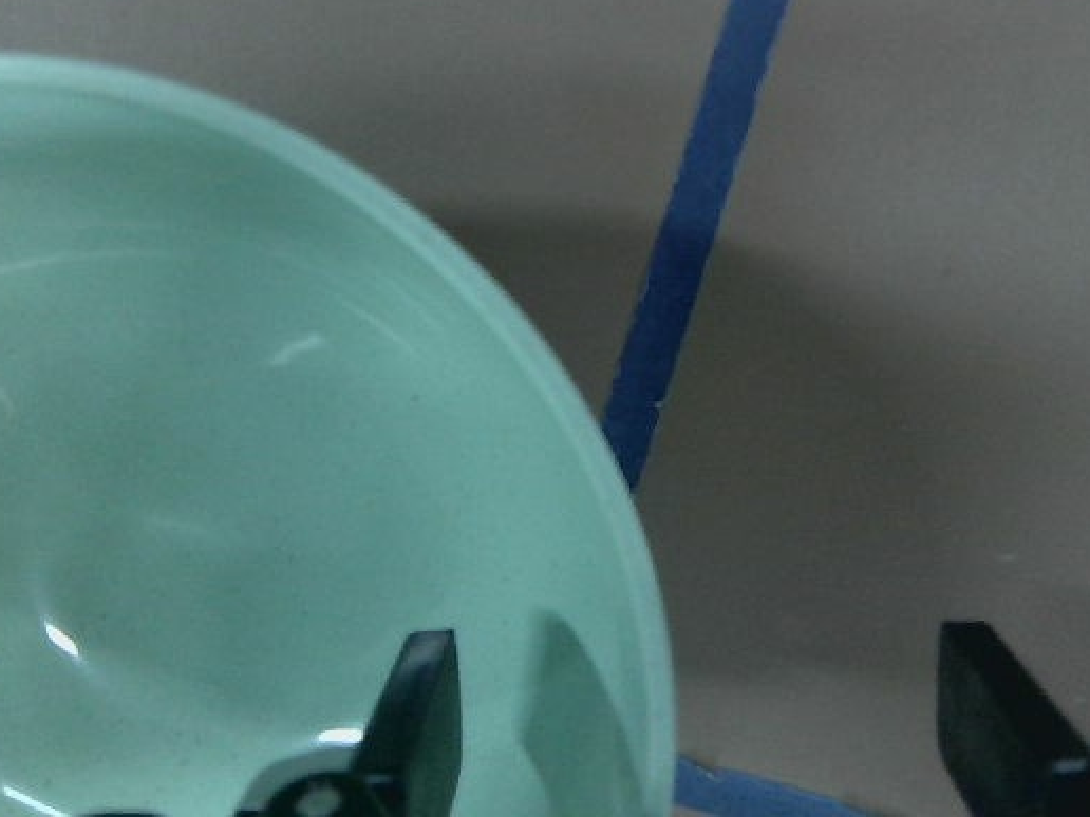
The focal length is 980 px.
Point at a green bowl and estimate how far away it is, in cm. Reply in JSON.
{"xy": [258, 438], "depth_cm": 16.3}
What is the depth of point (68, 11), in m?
0.170
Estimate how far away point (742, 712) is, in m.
0.180
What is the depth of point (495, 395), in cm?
16.3
